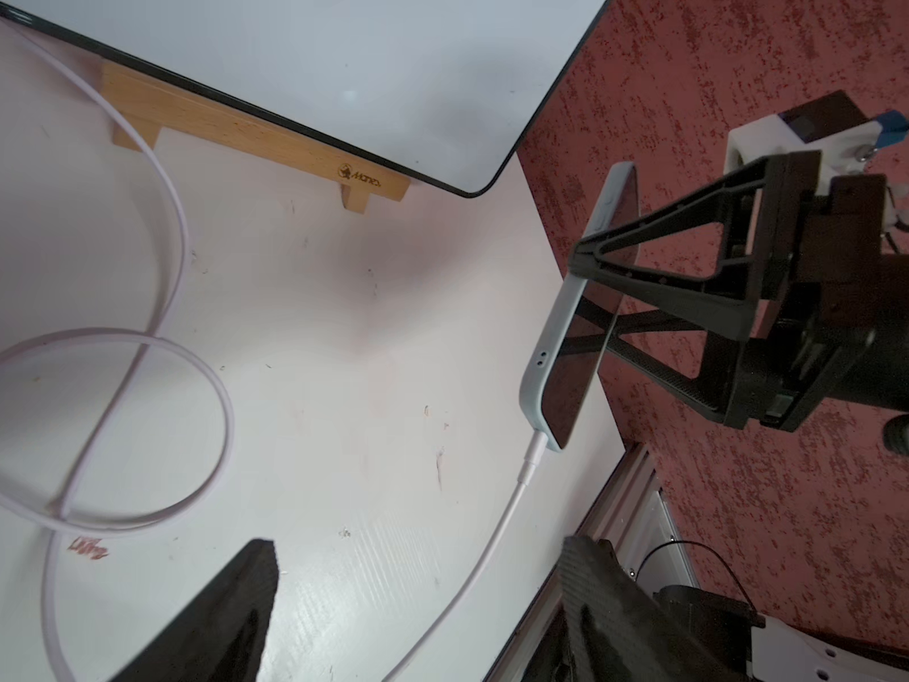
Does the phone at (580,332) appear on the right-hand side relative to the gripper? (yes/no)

Yes.

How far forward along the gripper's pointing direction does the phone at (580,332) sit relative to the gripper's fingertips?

114 mm along the approach axis.

